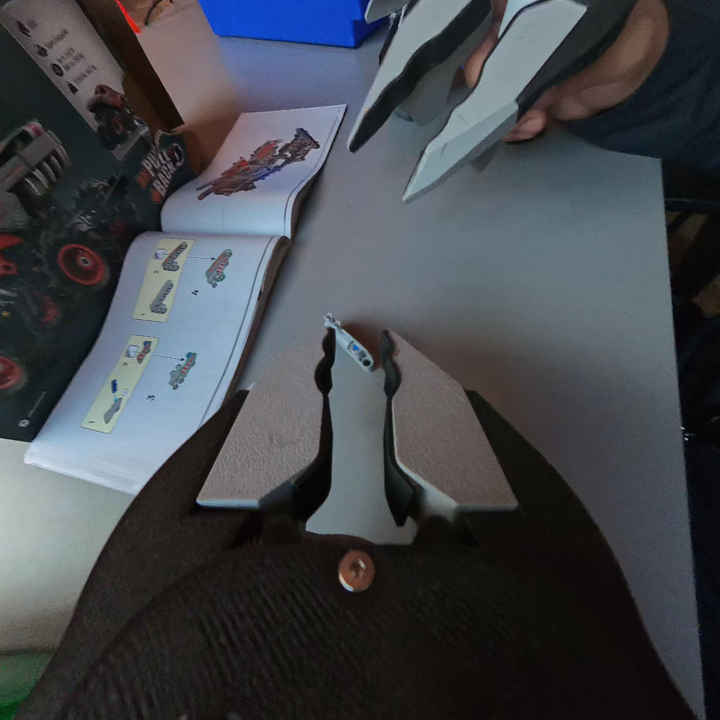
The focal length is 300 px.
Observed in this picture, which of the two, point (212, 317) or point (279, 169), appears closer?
point (212, 317)

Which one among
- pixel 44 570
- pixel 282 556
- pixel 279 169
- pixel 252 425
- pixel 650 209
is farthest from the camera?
pixel 279 169

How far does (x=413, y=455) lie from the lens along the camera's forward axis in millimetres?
74

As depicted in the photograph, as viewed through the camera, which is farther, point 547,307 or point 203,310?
point 203,310

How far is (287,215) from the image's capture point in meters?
0.239

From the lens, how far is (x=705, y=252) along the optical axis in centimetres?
36.2

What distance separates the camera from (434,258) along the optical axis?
21.5cm

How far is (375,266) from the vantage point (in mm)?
221

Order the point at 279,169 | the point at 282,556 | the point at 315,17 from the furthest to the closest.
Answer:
the point at 315,17, the point at 279,169, the point at 282,556

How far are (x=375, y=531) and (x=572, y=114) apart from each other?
0.979ft

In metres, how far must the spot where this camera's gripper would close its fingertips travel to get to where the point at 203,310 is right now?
0.131

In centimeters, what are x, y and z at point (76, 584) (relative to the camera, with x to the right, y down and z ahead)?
(-15.1, 11.9, 16.1)

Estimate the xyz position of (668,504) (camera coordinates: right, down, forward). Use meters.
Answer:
(0.138, 0.064, 0.135)

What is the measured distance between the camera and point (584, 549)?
5.6cm

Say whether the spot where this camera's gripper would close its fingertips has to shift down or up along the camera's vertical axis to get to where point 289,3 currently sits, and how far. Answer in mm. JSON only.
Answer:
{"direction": "up", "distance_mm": 412}

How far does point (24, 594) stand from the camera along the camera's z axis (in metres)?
0.163

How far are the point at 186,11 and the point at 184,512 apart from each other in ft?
2.789

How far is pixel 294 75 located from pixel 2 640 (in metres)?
0.543

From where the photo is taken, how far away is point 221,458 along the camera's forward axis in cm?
7.3

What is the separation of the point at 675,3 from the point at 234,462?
32.5 cm

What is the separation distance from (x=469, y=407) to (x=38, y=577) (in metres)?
0.245

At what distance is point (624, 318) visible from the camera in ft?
0.570

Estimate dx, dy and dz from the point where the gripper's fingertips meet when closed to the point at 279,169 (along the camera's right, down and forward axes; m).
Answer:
(-0.076, -0.165, 0.133)

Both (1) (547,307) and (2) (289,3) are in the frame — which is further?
(2) (289,3)

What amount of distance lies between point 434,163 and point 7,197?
0.241 metres

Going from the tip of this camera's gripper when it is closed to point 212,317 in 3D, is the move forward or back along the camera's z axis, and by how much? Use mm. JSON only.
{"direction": "forward", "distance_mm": 61}

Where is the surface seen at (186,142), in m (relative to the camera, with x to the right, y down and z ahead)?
(-0.178, -0.223, 0.310)
